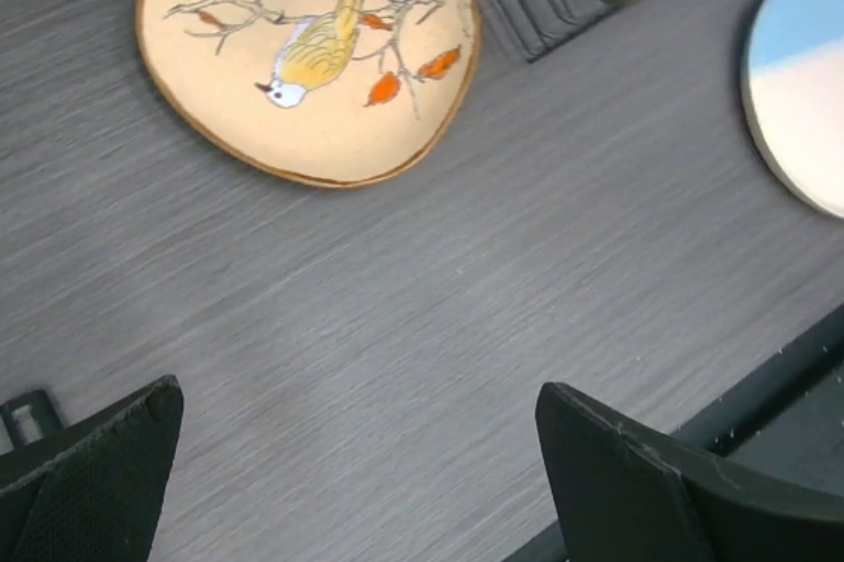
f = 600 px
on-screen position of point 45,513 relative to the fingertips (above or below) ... below
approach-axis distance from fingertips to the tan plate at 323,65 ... 26.4 centimeters
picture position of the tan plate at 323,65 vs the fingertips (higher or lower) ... higher
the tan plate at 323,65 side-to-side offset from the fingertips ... 2.7 centimeters to the left
